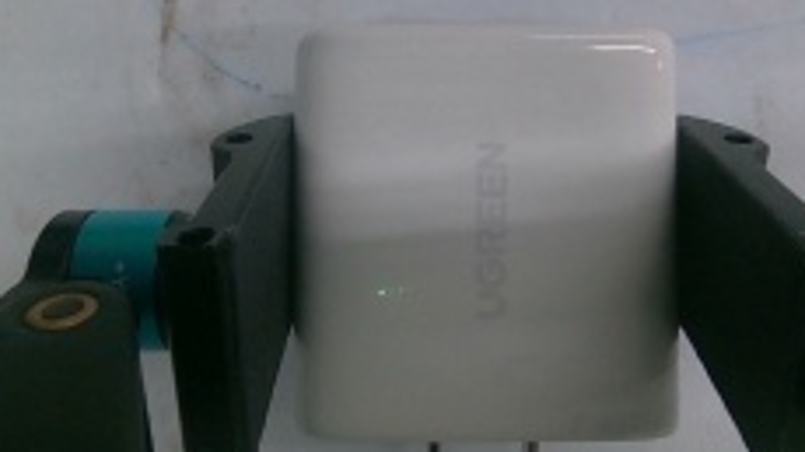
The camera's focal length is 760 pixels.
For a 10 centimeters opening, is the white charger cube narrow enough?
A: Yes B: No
A
